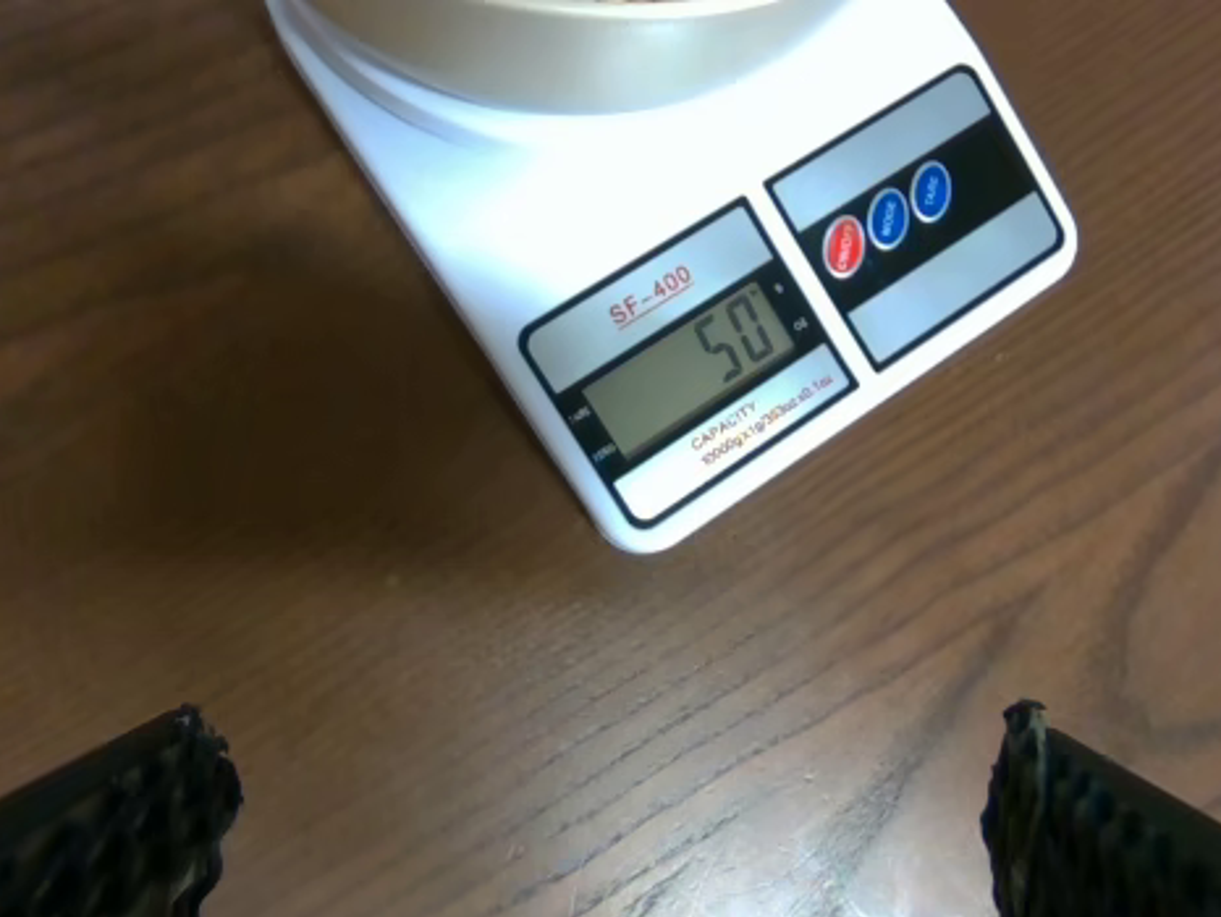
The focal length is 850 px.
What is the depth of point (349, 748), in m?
0.199
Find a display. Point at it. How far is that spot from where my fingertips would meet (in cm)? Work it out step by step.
Where the fingertips would meet: pixel (608, 774), depth ≈ 9.5 cm
Display: pixel (729, 344), depth ≈ 20.7 cm
Ahead = object depth - fingertip depth = 20.7 - 9.5 = 11.2 cm
Right of the fingertips ≈ 2.8 cm
Down from the fingertips ≈ -6.5 cm
Distance = √(ahead² + right² + down²) = √(11.2² + 2.8² + (-6.5)²) = 13.2 cm
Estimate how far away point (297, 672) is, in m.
0.199
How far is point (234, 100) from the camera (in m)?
0.214
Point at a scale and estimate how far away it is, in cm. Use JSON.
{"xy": [724, 258], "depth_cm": 20.7}
